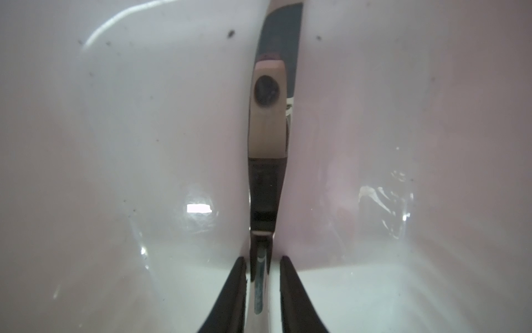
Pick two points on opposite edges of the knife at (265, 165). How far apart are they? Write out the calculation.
Physical size ≈ 1.5 cm
Endpoints: (248, 164), (285, 168)
Apparent size = √((285 - 248)² + (168 - 164)²) = 37 px
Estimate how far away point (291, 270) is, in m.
0.083
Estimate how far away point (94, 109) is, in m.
0.069
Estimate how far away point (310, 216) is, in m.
0.087
